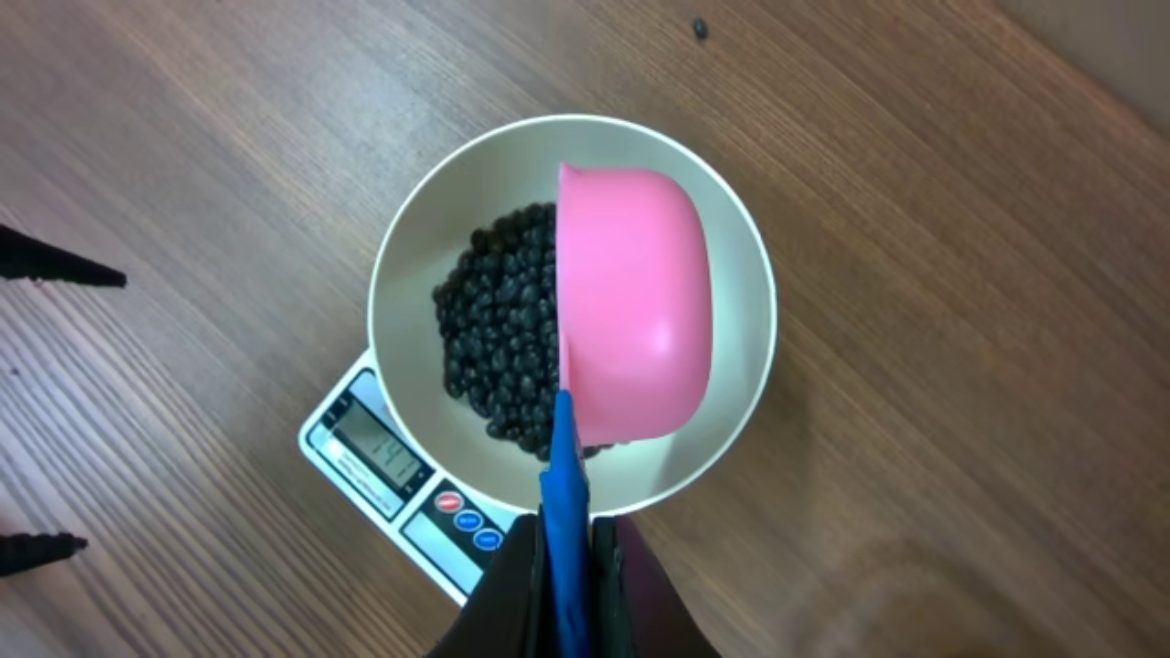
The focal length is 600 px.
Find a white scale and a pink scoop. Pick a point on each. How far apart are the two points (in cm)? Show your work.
White scale: pixel (436, 520), depth ≈ 31.7 cm
Pink scoop: pixel (631, 245), depth ≈ 13.0 cm
Gap across the image ≈ 15.0 cm
Depth gap = 31.7 − 13.0 = 18.7 cm
Straight-line distance = √(gap across the image² + depth gap²) = √(15.0² + 18.7²) = 24.0 cm
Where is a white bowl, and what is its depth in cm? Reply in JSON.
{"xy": [494, 176], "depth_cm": 27.4}
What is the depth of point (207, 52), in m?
0.372
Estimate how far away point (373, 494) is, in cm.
32.1
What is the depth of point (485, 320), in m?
0.285
